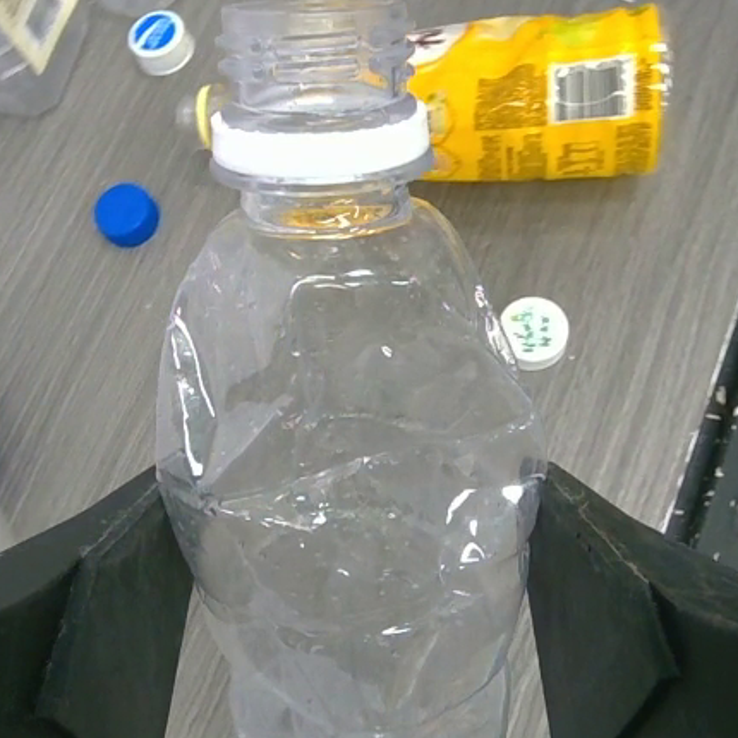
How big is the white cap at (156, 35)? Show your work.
Real size ~ 3.3 cm
Edges: (146, 16), (176, 70)
Size in the image = sqrt((176 - 146)**2 + (70 - 16)**2) = 62 px
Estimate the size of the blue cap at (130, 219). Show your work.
Real size ~ 3.2 cm
Edges: (103, 193), (148, 237)
Size in the image = sqrt((148 - 103)**2 + (237 - 193)**2) = 63 px
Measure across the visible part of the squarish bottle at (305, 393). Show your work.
Real size ~ 5.6 cm
Edges: (160, 393), (526, 393)
Size in the image = 526 - 160 = 366 px
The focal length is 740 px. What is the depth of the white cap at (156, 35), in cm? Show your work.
Depth = focal length * real size / size in the image = 740 * 3.3 / 62 = 39.4 cm
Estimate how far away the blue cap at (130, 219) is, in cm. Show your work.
Depth = focal length * real size / size in the image = 740 * 3.2 / 63 = 37.6 cm
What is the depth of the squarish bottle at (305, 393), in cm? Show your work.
Depth = focal length * real size / size in the image = 740 * 5.6 / 366 = 11.3 cm
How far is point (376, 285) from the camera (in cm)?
9.9
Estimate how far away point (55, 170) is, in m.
0.389
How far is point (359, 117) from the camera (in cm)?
9.1
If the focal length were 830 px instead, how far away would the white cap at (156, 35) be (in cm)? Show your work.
Depth = focal length * real size / size in the image = 830 * 3.3 / 62 = 44.2 cm
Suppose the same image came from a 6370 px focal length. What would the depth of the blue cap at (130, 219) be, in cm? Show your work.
Depth = focal length * real size / size in the image = 6370 * 3.2 / 63 = 323.6 cm
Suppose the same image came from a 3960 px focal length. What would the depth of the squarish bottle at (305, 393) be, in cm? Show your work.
Depth = focal length * real size / size in the image = 3960 * 5.6 / 366 = 60.6 cm
